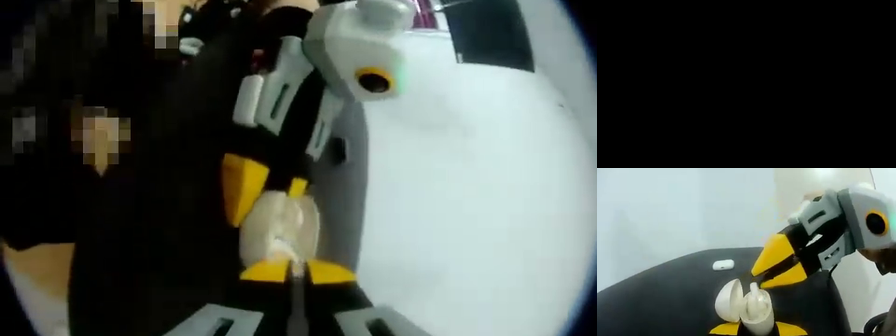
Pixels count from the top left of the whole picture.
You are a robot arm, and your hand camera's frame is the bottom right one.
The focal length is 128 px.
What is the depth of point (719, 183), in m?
0.636
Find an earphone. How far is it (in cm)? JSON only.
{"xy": [754, 291], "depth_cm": 10.9}
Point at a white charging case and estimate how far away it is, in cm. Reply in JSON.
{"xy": [755, 311], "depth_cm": 9.8}
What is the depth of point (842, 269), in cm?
58.1
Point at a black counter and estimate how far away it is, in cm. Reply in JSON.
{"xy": [658, 302], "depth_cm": 16.9}
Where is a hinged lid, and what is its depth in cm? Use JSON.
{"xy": [728, 301], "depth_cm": 9.6}
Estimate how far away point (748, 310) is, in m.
0.100
